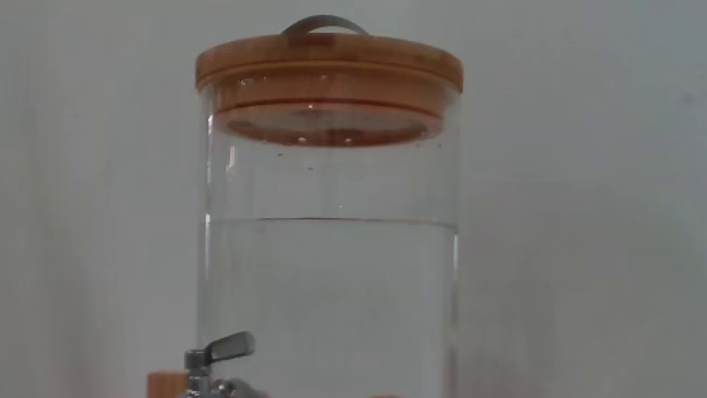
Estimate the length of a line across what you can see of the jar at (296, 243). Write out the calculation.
True size ~ 14.2 cm
Edges: (200, 243), (457, 243)
Apparent size = 457 - 200 = 257 px
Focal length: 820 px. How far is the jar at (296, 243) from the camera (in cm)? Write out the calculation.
Depth = focal length * true size / apparent size = 820 * 14.2 / 257 = 45.3 cm
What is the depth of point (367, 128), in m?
0.424
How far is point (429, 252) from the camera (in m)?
0.434
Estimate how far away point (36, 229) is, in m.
1.162
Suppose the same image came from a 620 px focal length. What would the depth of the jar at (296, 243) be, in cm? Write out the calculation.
Depth = focal length * true size / apparent size = 620 * 14.2 / 257 = 34.3 cm
